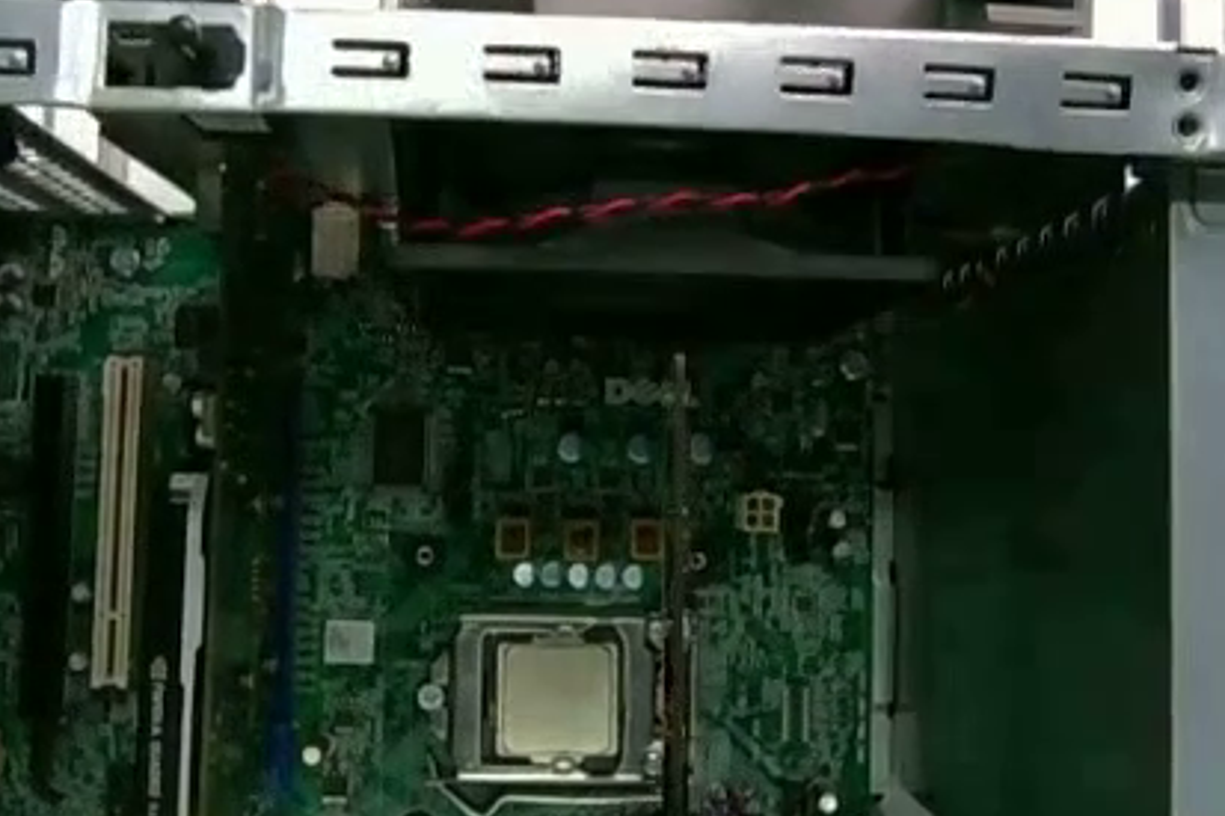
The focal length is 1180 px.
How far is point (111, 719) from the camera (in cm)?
31.4
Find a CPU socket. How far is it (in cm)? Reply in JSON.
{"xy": [553, 686], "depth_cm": 31.7}
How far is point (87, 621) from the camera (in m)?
0.31
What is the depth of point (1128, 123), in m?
0.18
